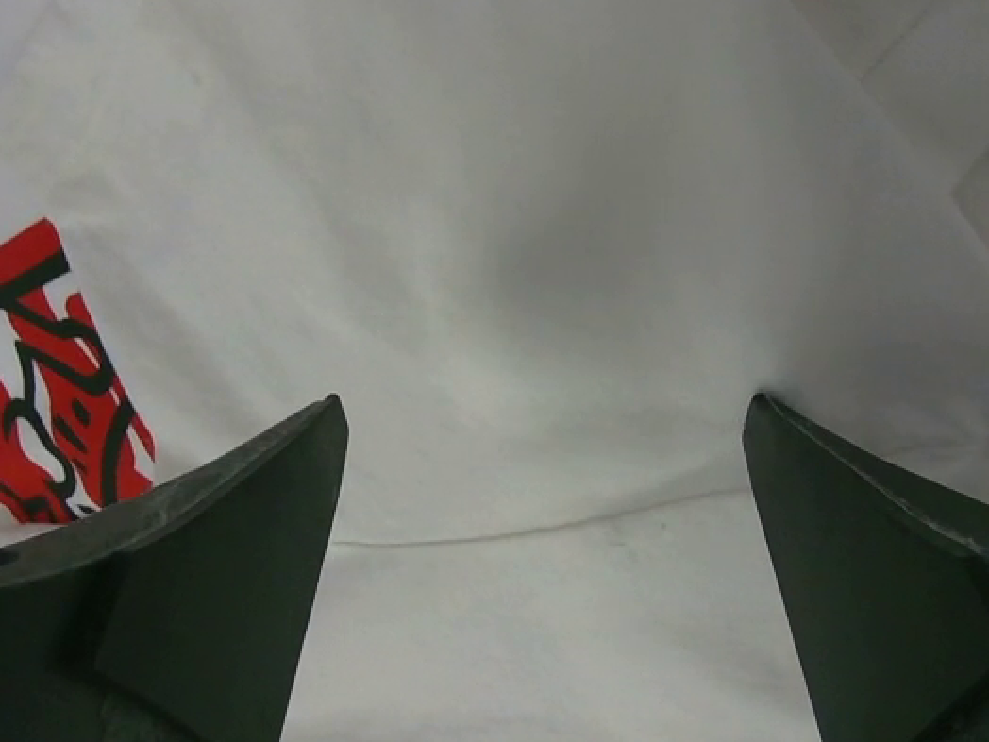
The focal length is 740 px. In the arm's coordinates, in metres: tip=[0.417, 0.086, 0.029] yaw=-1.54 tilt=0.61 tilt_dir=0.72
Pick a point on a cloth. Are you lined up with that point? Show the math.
Cloth: at (514, 155)
Going straight down, the gripper lands at: (578, 380)
Offset right in the picture ≈ -0.014 m
Offset up in the picture ≈ 0.048 m
Picture right, in the arm's axes = (cos(yaw), sin(yaw)) = (cos(-1.54), sin(-1.54)) = (0.031, -1.000)
Picture up, in the arm's axes = (-sin(yaw), cos(yaw)) = (1.000, 0.031)
Move = offset right · picture right + offset up · picture up = -0.014 · (0.031, -1.000) + 0.048 · (1.000, 0.031) = (0.048, 0.015) m
Target = tip + move = (0.417, 0.086) + (0.048, 0.015) = (0.465, 0.101) m
Distance to move = √(0.048² + 0.015²) = 0.050 m
Lined up (within 0.02 m)? 0.050 ≥ 0.02, so no
